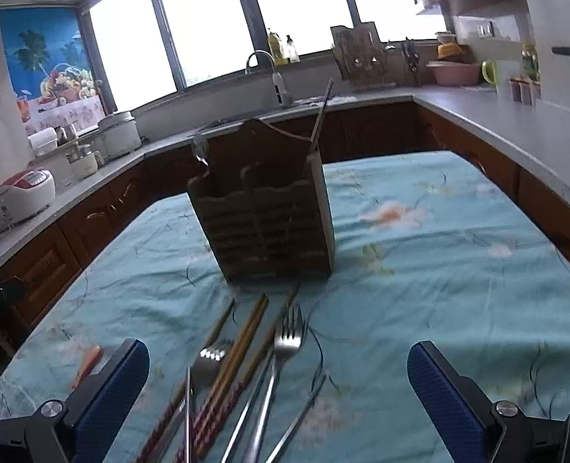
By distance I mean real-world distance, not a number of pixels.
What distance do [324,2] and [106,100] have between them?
1853 mm

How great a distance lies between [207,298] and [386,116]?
1.270m

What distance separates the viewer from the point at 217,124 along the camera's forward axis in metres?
1.880

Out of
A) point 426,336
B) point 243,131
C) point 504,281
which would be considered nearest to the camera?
point 426,336

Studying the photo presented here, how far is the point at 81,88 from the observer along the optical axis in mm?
1903

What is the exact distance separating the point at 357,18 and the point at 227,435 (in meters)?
2.256

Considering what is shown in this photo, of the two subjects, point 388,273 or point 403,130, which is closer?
point 388,273

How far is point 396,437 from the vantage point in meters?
0.176

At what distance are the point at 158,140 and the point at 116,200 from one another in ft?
2.962

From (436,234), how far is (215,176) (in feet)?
0.970

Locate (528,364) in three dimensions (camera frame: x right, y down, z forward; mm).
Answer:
(199, 103, 181)

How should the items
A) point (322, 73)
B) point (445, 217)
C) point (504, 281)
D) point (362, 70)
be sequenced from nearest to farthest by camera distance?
1. point (504, 281)
2. point (445, 217)
3. point (362, 70)
4. point (322, 73)

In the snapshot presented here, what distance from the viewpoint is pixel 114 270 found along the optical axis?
513mm

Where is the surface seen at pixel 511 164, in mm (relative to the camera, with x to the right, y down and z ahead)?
(461, -144, 511)

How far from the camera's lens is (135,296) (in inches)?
16.59

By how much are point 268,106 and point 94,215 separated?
1.291 metres

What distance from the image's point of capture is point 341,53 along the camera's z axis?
1.545 meters

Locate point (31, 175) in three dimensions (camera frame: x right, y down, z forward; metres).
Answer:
(-1.154, -0.278, 1.086)

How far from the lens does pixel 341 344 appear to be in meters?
0.270

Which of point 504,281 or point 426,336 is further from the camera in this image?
point 504,281

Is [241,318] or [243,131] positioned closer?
[241,318]

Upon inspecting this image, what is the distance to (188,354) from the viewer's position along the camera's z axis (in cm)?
30.1

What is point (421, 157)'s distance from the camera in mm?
642
